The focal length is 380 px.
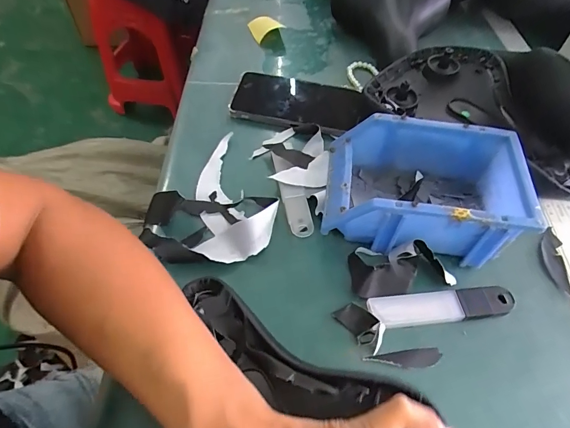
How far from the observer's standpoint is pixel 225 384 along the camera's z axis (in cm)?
22.0

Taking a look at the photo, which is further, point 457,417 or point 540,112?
point 540,112

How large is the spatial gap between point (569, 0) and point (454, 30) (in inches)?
7.47

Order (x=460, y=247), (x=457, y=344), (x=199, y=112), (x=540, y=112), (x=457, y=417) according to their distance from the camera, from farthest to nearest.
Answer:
(x=199, y=112), (x=540, y=112), (x=460, y=247), (x=457, y=344), (x=457, y=417)

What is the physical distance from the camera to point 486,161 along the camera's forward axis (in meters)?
0.40

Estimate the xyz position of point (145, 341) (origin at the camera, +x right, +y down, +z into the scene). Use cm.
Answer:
(-7.8, 7.1, 21.9)

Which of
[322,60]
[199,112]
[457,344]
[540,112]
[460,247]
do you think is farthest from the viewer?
[322,60]

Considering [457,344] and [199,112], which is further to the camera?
[199,112]

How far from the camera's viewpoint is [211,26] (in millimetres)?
624

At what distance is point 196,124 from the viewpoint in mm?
470

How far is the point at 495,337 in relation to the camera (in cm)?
32.8

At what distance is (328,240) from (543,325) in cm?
20.2

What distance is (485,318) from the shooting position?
335mm

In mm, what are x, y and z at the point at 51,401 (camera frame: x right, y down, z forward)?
(-234, 187, 394)

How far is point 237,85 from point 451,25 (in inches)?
16.65

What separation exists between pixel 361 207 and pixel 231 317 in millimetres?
138

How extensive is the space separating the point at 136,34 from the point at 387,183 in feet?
4.84

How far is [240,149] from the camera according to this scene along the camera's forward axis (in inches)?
17.74

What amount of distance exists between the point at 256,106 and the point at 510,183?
0.30m

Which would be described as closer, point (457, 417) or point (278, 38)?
point (457, 417)

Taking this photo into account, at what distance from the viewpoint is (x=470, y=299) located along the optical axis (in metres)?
0.34

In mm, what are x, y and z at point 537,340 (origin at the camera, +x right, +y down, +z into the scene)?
(218, 108, 329)

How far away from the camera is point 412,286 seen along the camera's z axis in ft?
1.14
